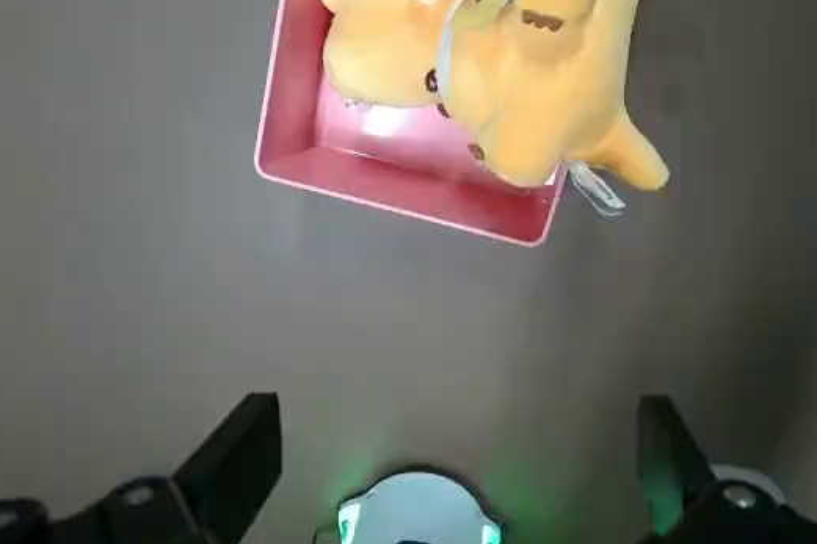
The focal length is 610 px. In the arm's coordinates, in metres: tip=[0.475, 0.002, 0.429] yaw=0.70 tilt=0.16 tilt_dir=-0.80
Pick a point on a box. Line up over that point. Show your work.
Box: pixel (403, 192)
Where the gripper would land: (488, 132)
Gap right in the picture ≈ -0.072 m
Gap up in the picture ≈ -0.042 m
Picture right, in the arm's axes = (cos(yaw), sin(yaw)) = (cos(0.70), sin(0.70)) = (0.765, 0.644)
Picture up, in the arm's axes = (-sin(yaw), cos(yaw)) = (-0.644, 0.765)
Move = gap right * picture right + gap up * picture up = -0.072 * (0.765, 0.644) + (-0.042) * (-0.644, 0.765) = (-0.028, -0.078) m
New position = tip + move = (0.475, 0.002) + (-0.028, -0.078) = (0.447, -0.076) m
Distance to move = sqrt((-0.028)^2 + (-0.078)^2) = 0.083 m
Lined up before moving (within 0.02 m)? 0.083 >= 0.02, so no
